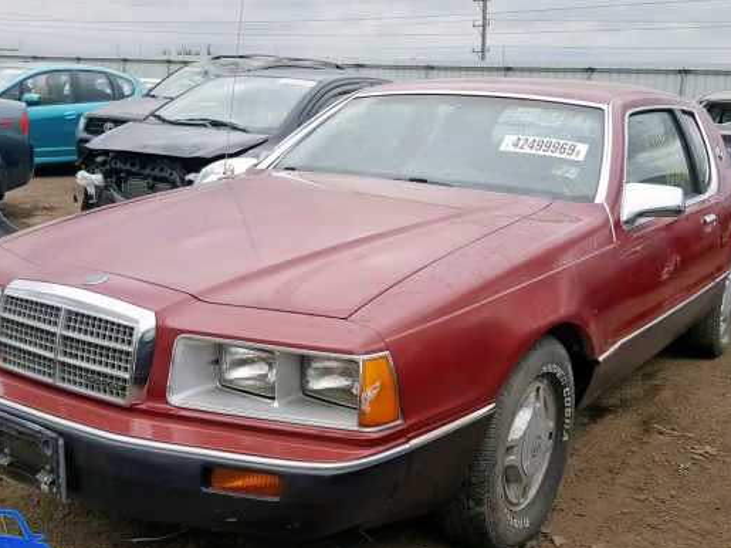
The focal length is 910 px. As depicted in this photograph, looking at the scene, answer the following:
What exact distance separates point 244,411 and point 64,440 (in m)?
0.51

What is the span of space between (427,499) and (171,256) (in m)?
1.10

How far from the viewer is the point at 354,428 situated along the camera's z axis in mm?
2400

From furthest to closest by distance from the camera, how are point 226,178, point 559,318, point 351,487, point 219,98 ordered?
point 219,98 > point 226,178 > point 559,318 > point 351,487

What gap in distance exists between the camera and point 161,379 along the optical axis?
8.13 feet

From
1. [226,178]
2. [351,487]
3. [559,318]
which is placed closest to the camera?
[351,487]

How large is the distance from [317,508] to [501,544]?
920 mm

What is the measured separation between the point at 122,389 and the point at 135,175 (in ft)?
16.2

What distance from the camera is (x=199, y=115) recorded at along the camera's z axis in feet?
26.1

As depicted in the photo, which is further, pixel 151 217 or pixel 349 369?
pixel 151 217

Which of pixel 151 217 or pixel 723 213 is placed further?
pixel 723 213

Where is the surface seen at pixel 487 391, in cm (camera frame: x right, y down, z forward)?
(36, 35, 273)

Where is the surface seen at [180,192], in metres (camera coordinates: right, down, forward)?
(-0.80, -0.35, 3.91)

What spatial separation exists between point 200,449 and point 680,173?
315 centimetres

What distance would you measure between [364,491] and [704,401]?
3.02m

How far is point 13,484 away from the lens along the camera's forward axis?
347 centimetres

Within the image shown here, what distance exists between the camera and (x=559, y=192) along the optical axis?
3.69 metres

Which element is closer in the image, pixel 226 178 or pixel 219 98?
pixel 226 178

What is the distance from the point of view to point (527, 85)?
14.1ft

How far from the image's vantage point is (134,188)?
714 cm

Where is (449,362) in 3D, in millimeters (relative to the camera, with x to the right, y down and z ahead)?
(238, 252, 2590)

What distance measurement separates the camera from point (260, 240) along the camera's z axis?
3036 mm

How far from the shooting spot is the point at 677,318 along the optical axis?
14.2 ft
